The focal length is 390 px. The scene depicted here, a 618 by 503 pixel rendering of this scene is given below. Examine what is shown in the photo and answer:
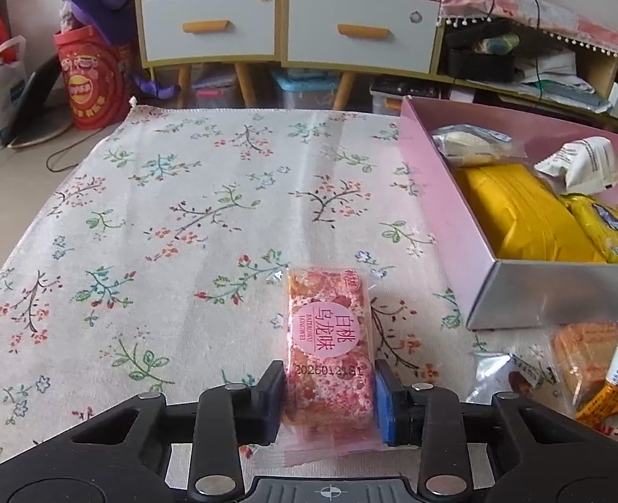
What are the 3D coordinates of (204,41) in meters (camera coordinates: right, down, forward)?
(-0.277, -0.546, 0.897)

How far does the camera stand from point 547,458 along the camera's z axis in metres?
0.057

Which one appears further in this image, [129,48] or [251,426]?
[129,48]

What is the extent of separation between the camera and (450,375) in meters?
0.166

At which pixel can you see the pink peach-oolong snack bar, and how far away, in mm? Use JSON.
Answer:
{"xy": [329, 349], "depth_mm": 136}

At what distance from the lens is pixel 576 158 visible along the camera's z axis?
24.8 centimetres

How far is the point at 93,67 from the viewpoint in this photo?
0.975 meters

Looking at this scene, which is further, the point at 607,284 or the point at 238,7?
the point at 238,7

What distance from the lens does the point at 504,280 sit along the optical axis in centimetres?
15.6

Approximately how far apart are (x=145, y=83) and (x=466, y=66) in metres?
0.914

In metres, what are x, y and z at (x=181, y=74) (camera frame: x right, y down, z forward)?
(-0.361, -0.498, 0.990)

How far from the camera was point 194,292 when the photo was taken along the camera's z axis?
0.202 m

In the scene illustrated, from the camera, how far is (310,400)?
124 mm

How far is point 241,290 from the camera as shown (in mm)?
204

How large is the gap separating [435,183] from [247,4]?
0.859m

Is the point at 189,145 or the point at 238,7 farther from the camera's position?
the point at 238,7

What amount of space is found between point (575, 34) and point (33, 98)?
5.408ft

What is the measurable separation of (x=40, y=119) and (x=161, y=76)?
1.936ft
